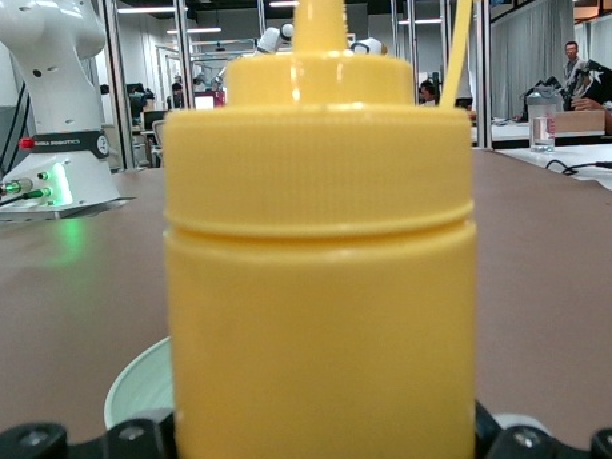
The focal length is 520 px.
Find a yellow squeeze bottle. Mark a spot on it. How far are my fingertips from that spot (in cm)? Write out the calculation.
Where the fingertips would meet: at (345, 379), depth ≈ 16.4 cm
Yellow squeeze bottle: at (320, 236), depth ≈ 7.7 cm
Forward = object depth - fingertip depth = 7.7 - 16.4 = -8.7 cm
Right of the fingertips ≈ 0.2 cm
Down from the fingertips ≈ -5.3 cm
Straight-line distance = √(forward² + right² + down²) = √((-8.7)² + 0.2² + (-5.3)²) = 10.2 cm
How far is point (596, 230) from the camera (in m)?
0.655
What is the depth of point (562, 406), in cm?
29.0
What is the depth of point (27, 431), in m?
0.100
